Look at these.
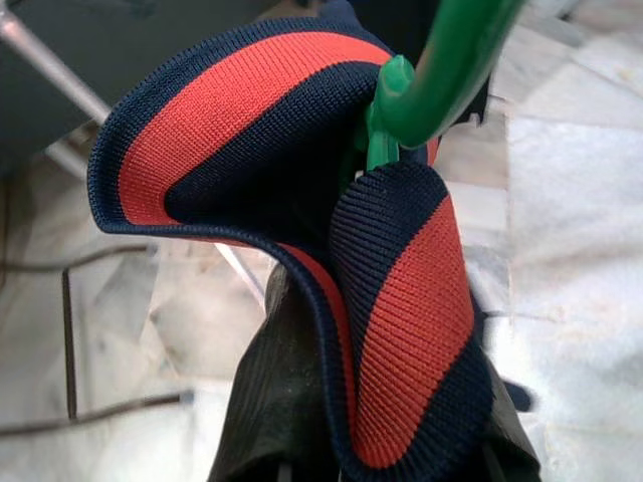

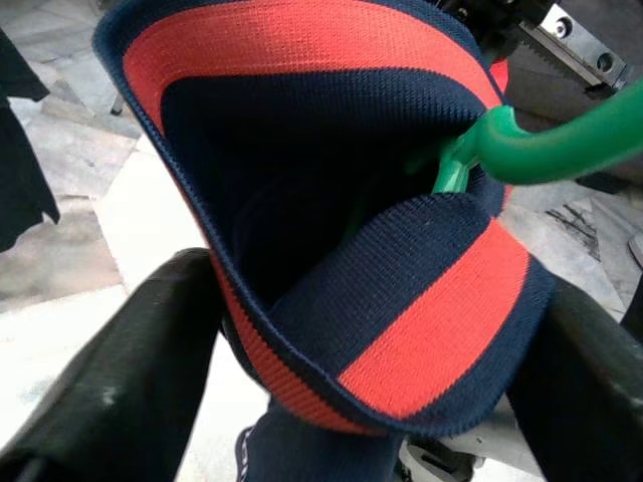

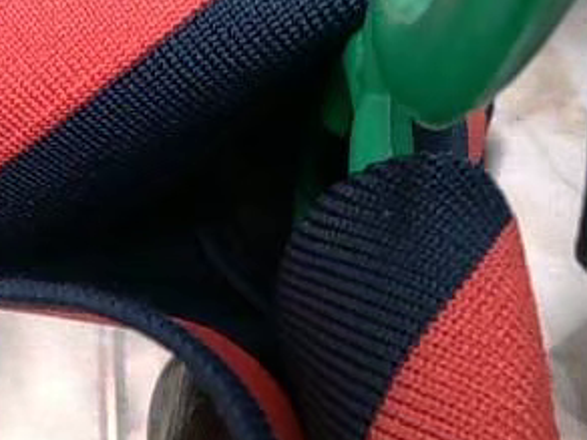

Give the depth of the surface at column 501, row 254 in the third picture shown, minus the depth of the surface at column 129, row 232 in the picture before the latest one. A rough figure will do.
-89 cm
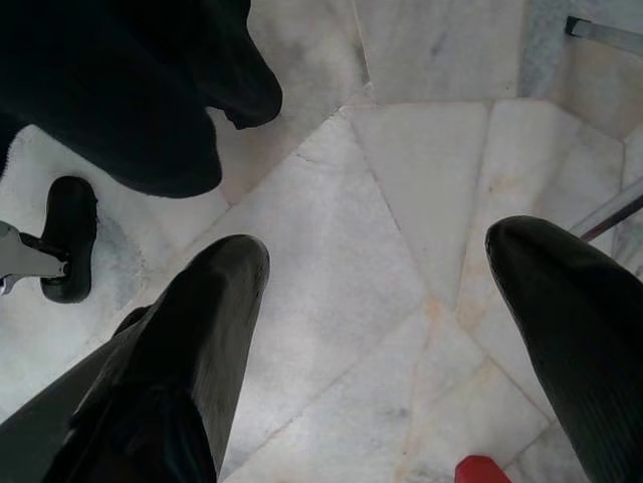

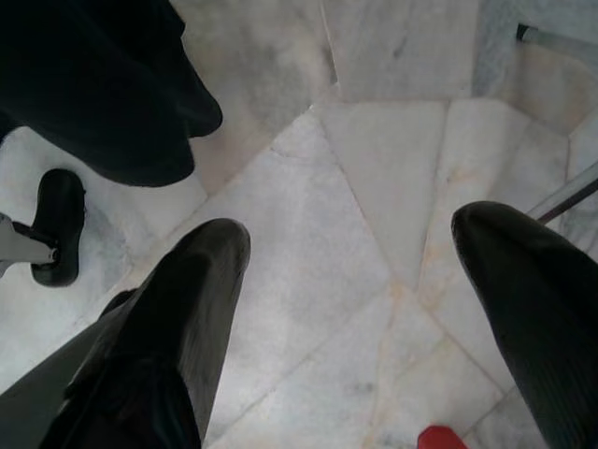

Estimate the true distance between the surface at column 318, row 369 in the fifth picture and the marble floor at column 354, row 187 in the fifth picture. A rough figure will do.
31 cm
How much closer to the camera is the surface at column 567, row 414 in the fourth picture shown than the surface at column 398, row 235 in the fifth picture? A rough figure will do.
56 cm
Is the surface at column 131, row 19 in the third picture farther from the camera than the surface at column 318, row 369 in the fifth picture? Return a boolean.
false
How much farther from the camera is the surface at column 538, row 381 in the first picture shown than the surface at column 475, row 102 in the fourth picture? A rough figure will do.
10 cm
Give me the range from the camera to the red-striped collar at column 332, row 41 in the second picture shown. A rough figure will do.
7 cm
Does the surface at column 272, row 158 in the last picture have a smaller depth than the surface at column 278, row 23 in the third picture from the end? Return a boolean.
false
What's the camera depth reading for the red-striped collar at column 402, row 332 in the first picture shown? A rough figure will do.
5 cm
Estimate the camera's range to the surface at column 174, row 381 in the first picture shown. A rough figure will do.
88 cm
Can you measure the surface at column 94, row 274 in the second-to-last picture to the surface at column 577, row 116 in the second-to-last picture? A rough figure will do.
76 cm
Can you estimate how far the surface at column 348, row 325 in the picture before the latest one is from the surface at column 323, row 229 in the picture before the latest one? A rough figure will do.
15 cm
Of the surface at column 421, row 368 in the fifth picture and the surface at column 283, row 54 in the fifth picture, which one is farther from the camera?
the surface at column 421, row 368 in the fifth picture
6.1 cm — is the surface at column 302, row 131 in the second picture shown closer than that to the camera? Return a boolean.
false
